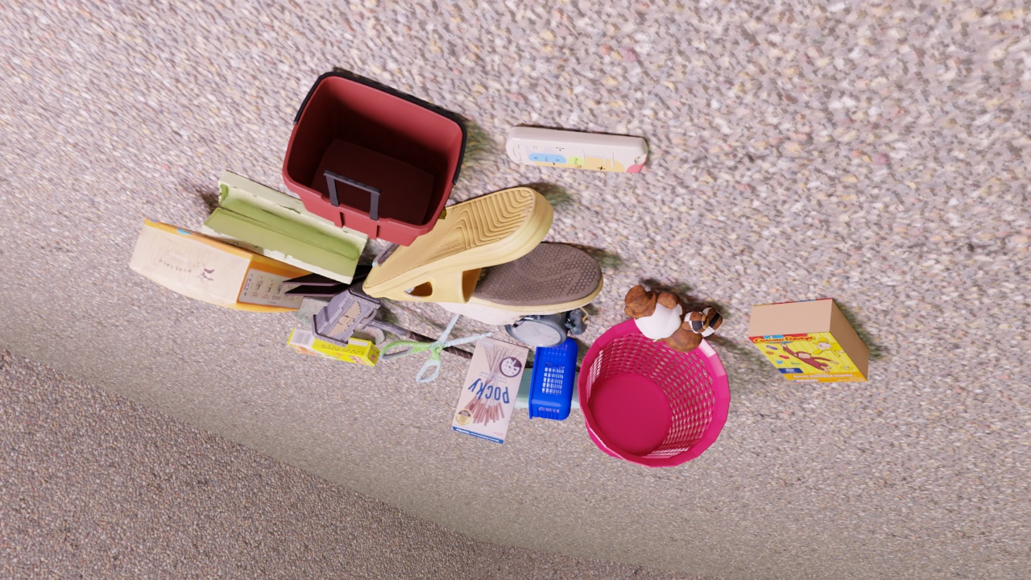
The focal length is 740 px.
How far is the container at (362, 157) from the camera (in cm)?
65.0
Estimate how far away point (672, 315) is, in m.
0.823
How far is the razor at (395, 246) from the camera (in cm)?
80.1
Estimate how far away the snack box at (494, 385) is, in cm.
111.2
